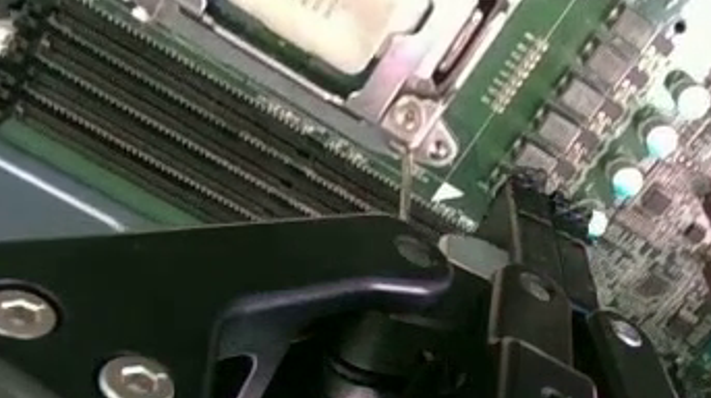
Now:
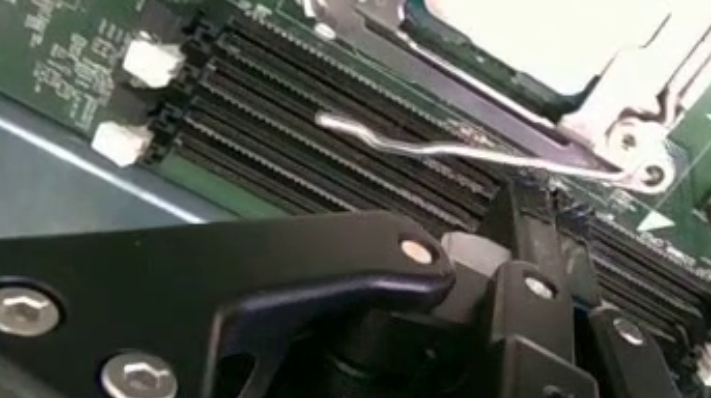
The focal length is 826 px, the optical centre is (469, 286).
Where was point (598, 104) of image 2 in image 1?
[379, 84]
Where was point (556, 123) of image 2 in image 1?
[346, 100]
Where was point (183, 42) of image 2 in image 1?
[14, 17]
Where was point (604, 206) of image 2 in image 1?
[400, 177]
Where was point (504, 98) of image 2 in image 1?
[300, 77]
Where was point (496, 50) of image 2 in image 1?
[288, 35]
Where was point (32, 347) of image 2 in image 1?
on the gripper
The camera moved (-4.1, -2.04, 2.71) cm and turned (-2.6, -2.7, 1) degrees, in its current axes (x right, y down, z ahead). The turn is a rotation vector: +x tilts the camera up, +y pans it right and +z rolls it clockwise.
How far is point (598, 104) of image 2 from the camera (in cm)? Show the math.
Same point in image 1: (379, 84)
Lens distortion: small
Corrected for the turn = (379, 84) rotated by (2.6, 2.7, -1) degrees = (414, 46)
Parallax in x = 414 - 598 = -184 px
Pixels from centre = 414 - 469 = -55 px
Depth = (focal length * move right - pixels from centre * move ahead) / parallax = (826 * (-4.1) - (-55) * 2.71) / (-184) = (-3386.6 - (-149.05)) / (-184) = -3237.55 / (-184) = 17.6 cm
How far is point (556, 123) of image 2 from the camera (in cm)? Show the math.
Same point in image 1: (346, 100)
Lens distortion: small
Corrected for the turn = (346, 100) rotated by (2.6, 2.7, -1) degrees = (381, 63)
Parallax in x = 381 - 556 = -175 px
Pixels from centre = 381 - 469 = -88 px
Depth = (focal length * move right - pixels from centre * move ahead) / parallax = (826 * (-4.1) - (-88) * 2.71) / (-175) = (-3386.6 - (-238.48)) / (-175) = -3148.12 / (-175) = 18.0 cm
